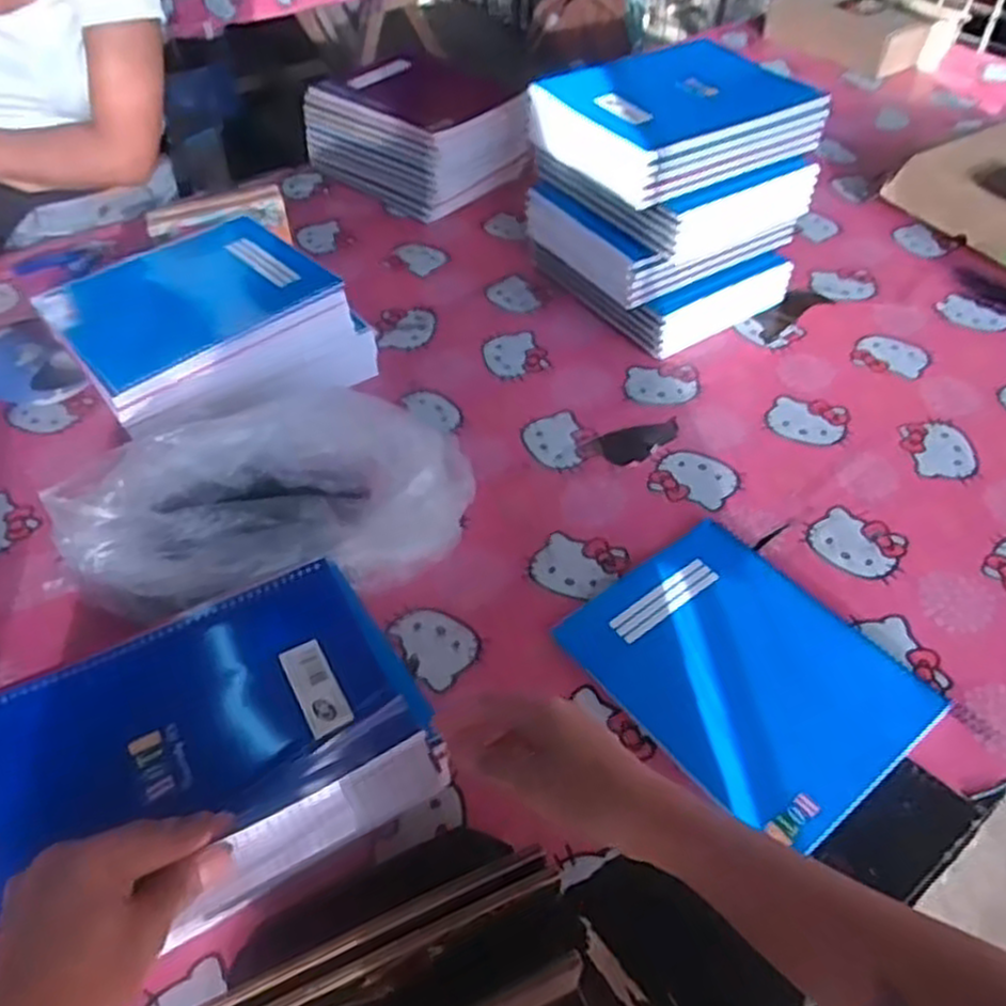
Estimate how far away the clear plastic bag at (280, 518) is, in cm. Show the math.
Edges: (51, 532), (472, 472)
Actual size ≈ 37.9 cm
Size in pixels = √((472 - 51)² + (532 - 472)²) = 425 px
Focal length ≈ 820 px
Distance = focal length · actual size / size in pixels = 820 · 37.9 / 425 = 73.1 cm
